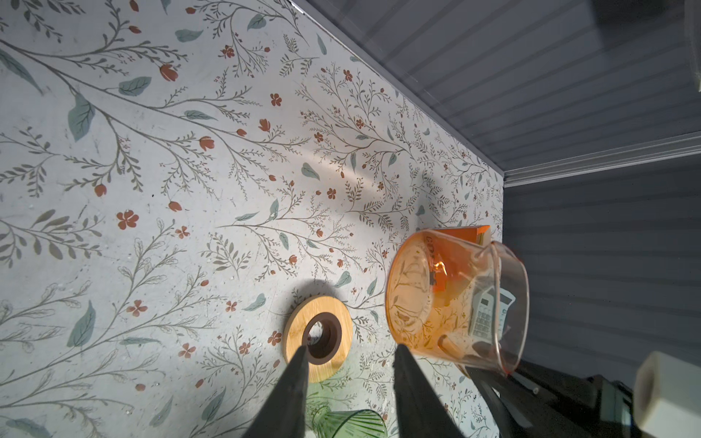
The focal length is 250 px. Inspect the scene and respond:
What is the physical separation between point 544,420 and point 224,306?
0.302m

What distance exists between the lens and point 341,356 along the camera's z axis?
337 millimetres

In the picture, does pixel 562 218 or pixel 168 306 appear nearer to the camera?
pixel 168 306

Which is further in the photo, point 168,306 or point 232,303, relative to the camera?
point 232,303

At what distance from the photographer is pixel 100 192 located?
0.225m

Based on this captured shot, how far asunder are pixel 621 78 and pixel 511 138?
22.7cm

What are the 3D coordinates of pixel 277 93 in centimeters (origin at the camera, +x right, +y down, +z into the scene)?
(-10.0, -16.1, 33.6)

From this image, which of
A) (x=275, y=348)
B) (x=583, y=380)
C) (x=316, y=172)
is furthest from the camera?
(x=316, y=172)

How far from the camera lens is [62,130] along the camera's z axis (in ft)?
0.699

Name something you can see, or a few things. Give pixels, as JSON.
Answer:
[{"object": "green ribbed glass dripper", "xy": [351, 425]}, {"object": "orange glass carafe", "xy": [455, 299]}, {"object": "wooden ring", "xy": [318, 338]}]

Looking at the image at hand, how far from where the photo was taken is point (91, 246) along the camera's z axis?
0.718 feet

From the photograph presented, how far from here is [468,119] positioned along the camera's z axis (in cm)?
61.1

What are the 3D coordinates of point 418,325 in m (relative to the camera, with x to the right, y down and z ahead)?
(0.048, 0.070, 0.173)

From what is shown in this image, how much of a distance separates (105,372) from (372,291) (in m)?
0.323

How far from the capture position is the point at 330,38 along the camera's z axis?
0.398 meters

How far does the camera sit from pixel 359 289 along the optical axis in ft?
1.305

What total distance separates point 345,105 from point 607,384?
0.419m

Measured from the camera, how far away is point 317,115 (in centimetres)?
37.3
